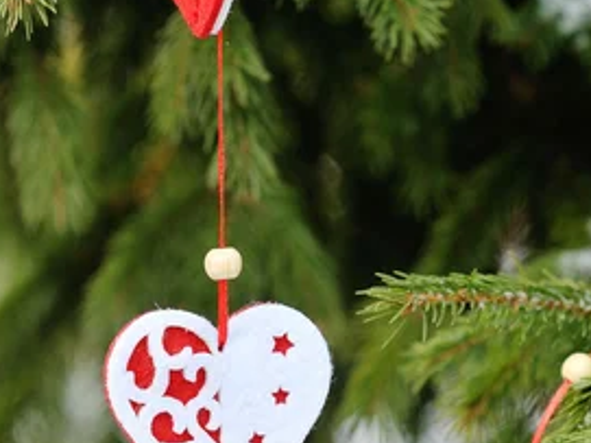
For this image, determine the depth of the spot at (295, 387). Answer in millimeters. Around 534 millimeters.
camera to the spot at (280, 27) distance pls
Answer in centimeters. Around 70 centimeters.
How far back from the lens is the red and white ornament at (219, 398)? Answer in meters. Around 0.54 meters.
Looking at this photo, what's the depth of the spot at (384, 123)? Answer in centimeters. Around 70 centimeters.
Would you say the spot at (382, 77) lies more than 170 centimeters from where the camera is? No.
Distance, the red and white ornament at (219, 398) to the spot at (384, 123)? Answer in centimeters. Around 20 centimeters.
